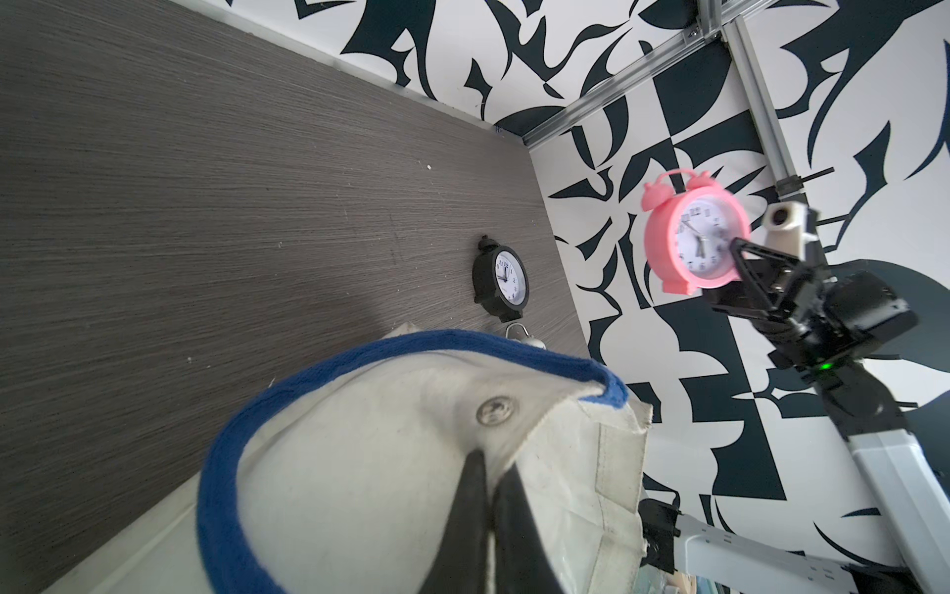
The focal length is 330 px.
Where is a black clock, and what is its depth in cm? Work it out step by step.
Pixel: (499, 277)
Edge pixels: (496, 242), (504, 321)
Size in pixels = √((504 − 496)² + (321 − 242)²) = 79 px
True size ≈ 12.1 cm
Depth = focal length × true size ÷ size in pixels = 330 × 12.1 ÷ 79 = 50.5 cm
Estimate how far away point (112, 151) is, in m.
0.239
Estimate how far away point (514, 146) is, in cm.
77.8
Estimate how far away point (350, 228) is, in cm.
37.7
